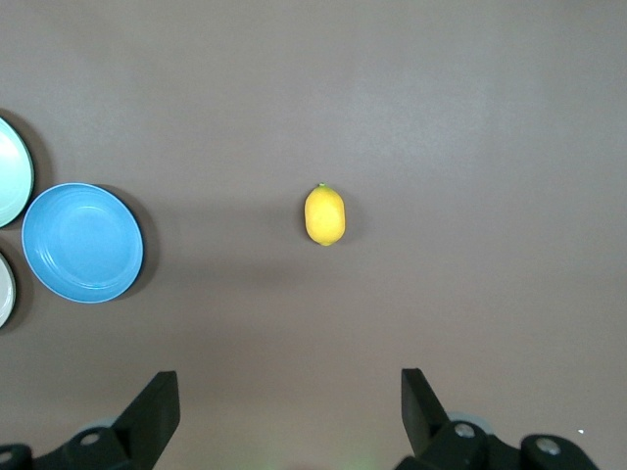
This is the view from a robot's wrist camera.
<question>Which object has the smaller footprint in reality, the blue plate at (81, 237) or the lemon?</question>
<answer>The lemon</answer>
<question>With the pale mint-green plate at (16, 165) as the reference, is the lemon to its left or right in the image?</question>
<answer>Right</answer>
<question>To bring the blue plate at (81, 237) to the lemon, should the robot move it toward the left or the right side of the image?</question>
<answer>Right</answer>
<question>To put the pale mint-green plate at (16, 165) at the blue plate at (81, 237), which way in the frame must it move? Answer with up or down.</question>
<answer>Down</answer>
